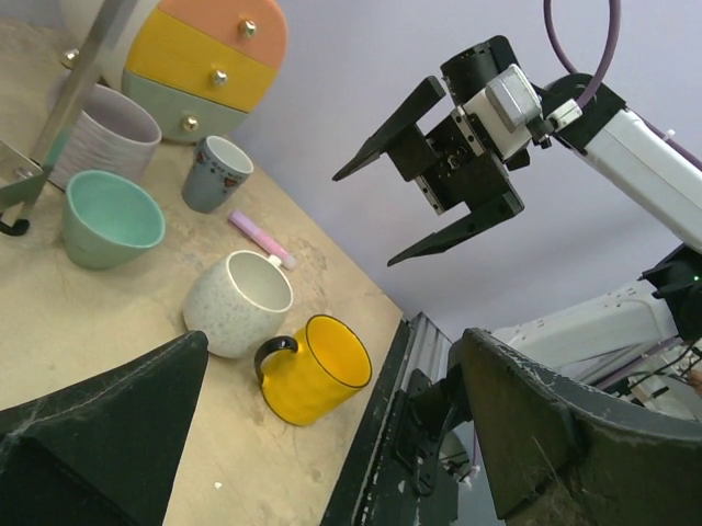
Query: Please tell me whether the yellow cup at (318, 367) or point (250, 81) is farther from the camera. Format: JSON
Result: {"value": "point (250, 81)"}
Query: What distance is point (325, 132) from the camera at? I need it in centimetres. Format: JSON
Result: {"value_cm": 81.2}
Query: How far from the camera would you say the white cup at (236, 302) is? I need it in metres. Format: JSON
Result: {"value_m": 0.383}
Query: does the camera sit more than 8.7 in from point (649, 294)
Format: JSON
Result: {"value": true}
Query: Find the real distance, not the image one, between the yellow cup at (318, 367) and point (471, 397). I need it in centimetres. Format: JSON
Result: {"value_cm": 27.5}
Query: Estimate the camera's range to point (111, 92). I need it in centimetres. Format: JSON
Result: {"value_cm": 45.6}
